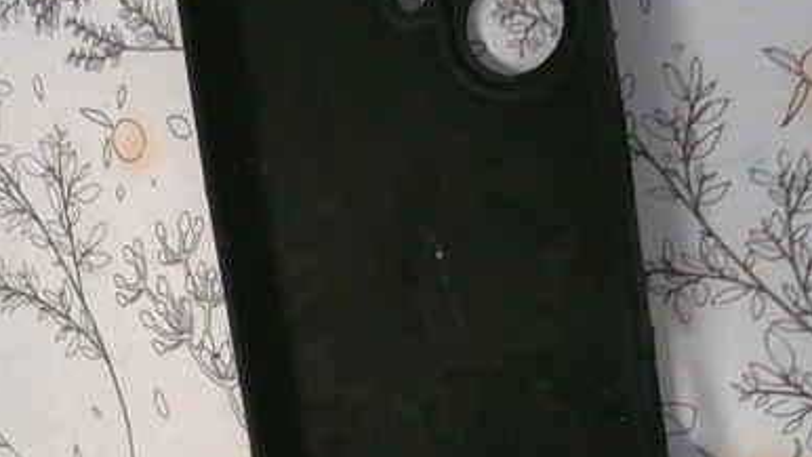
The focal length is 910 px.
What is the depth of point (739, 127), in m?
0.138
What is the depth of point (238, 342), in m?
0.180
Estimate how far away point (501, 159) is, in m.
0.155
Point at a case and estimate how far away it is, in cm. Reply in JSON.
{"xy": [423, 213], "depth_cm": 16.4}
